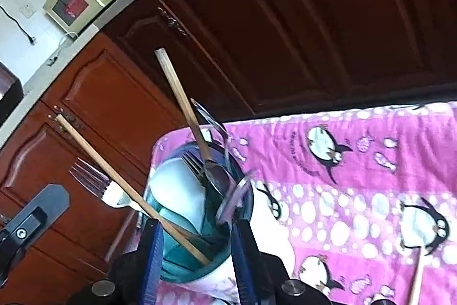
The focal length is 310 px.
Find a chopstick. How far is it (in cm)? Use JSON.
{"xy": [176, 86], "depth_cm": 25.4}
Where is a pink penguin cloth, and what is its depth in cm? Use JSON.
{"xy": [348, 224], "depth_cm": 27.5}
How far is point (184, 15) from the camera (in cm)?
101.8
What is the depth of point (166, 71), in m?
0.250
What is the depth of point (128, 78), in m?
1.346
